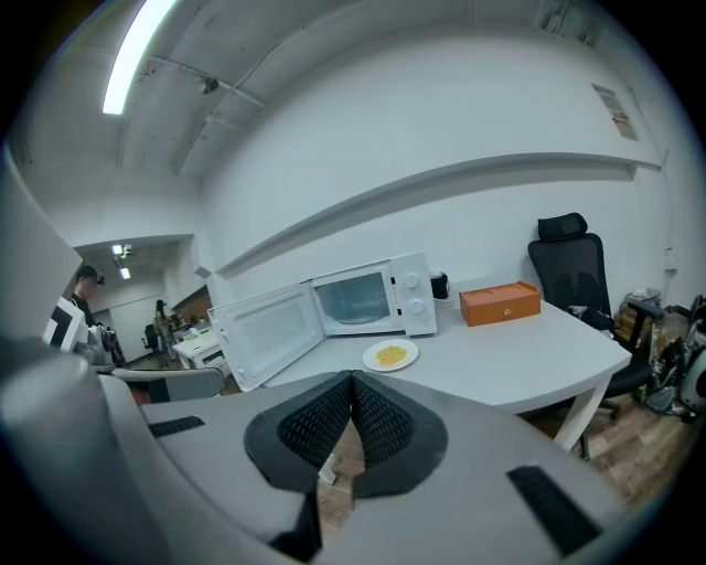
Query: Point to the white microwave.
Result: 370,296
